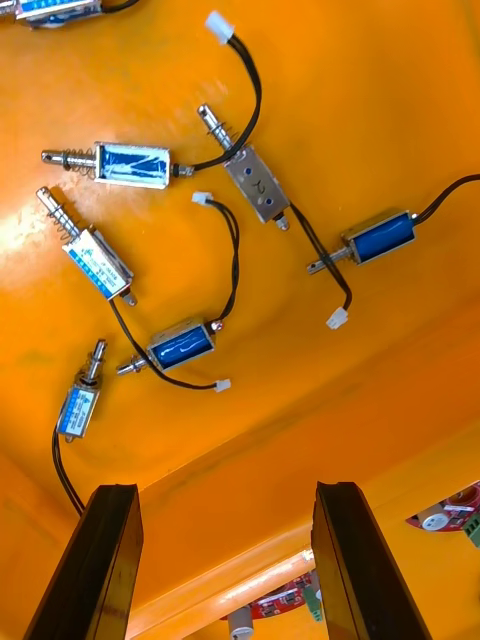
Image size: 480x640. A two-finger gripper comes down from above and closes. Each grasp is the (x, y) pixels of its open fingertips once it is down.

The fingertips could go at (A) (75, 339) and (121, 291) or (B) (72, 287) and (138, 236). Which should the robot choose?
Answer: B

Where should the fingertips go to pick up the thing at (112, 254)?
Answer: [[55, 261], [119, 217]]

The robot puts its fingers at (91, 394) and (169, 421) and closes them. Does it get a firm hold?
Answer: No

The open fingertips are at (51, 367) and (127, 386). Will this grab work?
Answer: Yes

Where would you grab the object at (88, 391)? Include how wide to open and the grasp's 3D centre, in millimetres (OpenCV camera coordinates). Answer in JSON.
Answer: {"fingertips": [[52, 371], [123, 393]], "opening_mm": 36, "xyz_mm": [-72, 36, 199]}

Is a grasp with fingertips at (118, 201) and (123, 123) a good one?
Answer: Yes

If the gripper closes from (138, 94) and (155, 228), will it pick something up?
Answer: Yes

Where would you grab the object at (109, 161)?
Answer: [[118, 116], [122, 211]]

